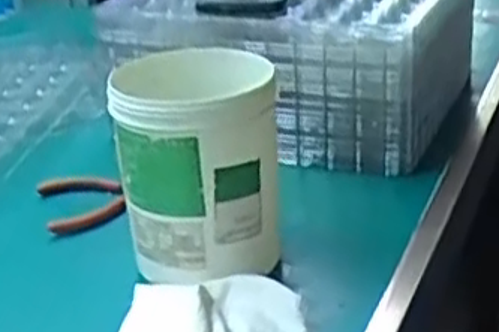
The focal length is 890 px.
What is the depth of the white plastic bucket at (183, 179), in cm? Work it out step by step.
Endpoints: (192, 47), (192, 283)
Actual size ≈ 15.9 cm
Size in pixels = 283 − 47 = 236 px
Distance = focal length × actual size / size in pixels = 890 × 15.9 / 236 = 60.0 cm
